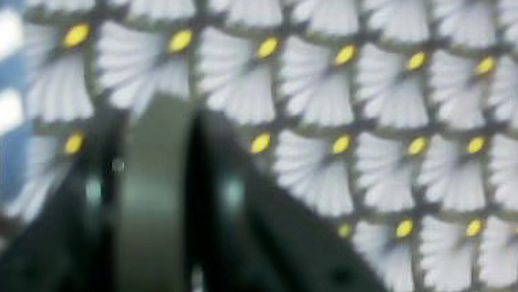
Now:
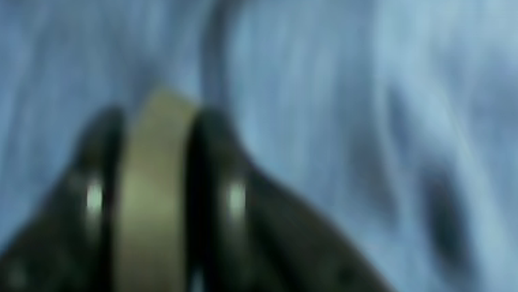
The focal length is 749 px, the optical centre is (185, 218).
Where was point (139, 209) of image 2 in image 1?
moved
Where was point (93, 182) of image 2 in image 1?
on the gripper
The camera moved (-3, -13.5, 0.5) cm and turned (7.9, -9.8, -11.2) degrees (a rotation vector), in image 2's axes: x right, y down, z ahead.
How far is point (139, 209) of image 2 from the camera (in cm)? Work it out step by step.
Same point in image 1: it moved, so can't triangulate
Depth by eye ≈ 9.6 cm
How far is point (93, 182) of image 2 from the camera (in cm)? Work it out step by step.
Same point in image 1: it moves with the camera, so can't triangulate
Depth by eye ≈ 9.7 cm
